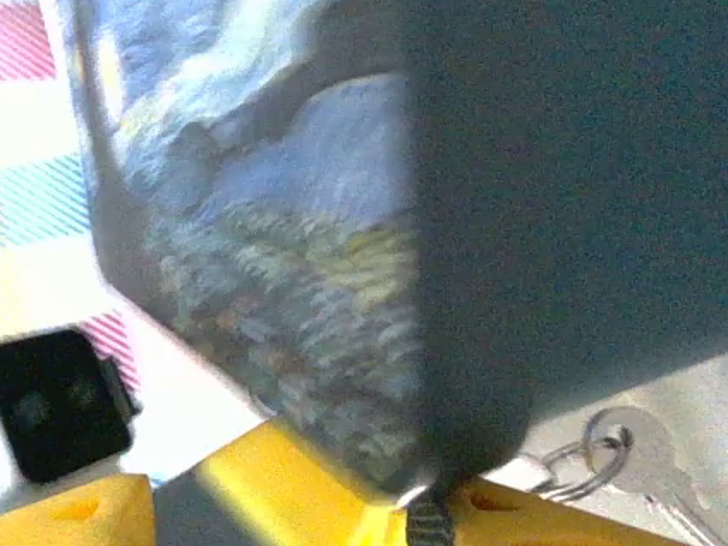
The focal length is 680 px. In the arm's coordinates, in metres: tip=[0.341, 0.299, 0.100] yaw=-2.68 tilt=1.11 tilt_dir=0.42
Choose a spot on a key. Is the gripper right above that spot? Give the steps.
Key: pixel (649, 474)
Where the gripper would land: (695, 346)
Gap right in the image ≈ -0.002 m
Gap up in the image ≈ -0.033 m
Image right, in the arm's axes = (cos(yaw), sin(yaw)) = (cos(-2.68), sin(-2.68)) = (-0.895, -0.445)
Image up, in the arm's axes = (-sin(yaw), cos(yaw)) = (0.445, -0.895)
Move = gap right · image right + gap up · image up = -0.002 · (-0.895, -0.445) + (-0.033) · (0.445, -0.895) = (-0.013, 0.030) m
Goal = tip + move = (0.341, 0.299) + (-0.013, 0.030) = (0.328, 0.329) m
Distance to move = √((-0.013)² + 0.030²) = 0.033 m
Lined up (within 0.02 m)? 0.033 ≥ 0.02, so no
